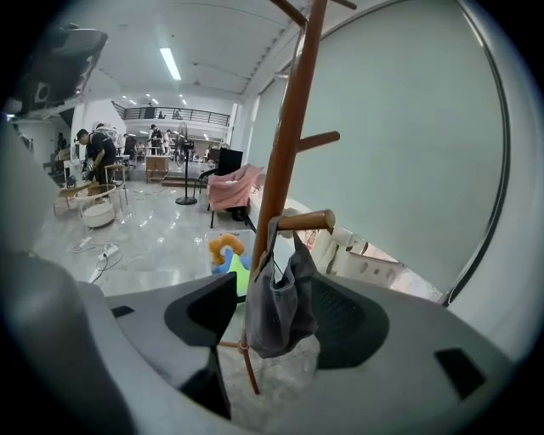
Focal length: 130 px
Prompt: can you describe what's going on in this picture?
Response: it's a view past a gripper in a big, bright indoor space with a shiny floor, with a grey cloth hanging on a wooden stand up close. further back there are a few people, some furniture and a railing along an upper level.

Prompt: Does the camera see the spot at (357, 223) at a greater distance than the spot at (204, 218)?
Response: no

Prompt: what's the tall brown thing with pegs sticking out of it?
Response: it looks like a wooden coat stand.

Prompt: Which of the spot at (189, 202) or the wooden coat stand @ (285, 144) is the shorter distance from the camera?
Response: the wooden coat stand @ (285, 144)

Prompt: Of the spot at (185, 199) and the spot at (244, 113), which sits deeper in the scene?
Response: the spot at (244, 113)

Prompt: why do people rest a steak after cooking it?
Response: resting lets the juices settle back into the meat so fewer run out when you cut it.

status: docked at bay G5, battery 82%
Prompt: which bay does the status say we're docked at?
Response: the status says bay G5.

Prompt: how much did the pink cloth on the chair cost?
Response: i can't tell what the pink cloth cost just from a photo.

